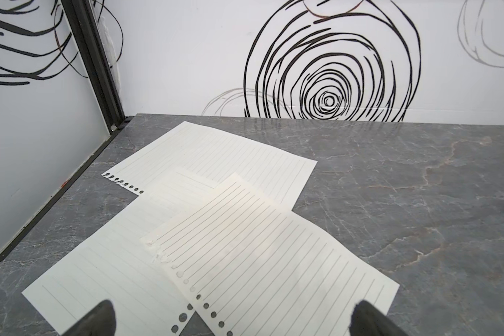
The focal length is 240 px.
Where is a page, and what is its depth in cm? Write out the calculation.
Position in the image: (209, 151)
Edges: (132, 154), (311, 172)
Apparent size = √((311 - 132)² + (172 - 154)²) = 180 px
Actual size ≈ 26.6 cm
Distance = focal length · actual size / apparent size = 240 · 26.6 / 180 = 35.5 cm
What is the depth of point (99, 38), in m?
0.44
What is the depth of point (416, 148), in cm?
37.3
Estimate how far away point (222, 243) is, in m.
0.25
